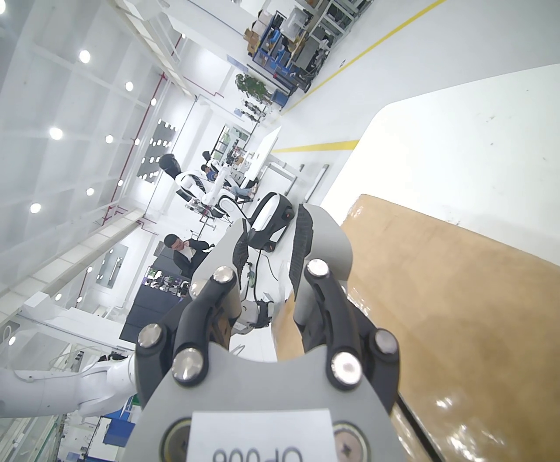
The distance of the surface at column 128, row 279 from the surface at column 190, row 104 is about 19 feet.
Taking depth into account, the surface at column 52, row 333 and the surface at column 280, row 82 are 27 feet apart.
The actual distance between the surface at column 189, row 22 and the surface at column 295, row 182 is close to 16 feet.
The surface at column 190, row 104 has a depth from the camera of 22 feet.
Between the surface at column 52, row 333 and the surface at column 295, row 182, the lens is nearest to the surface at column 295, row 182.
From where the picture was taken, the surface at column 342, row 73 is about 10 feet away.
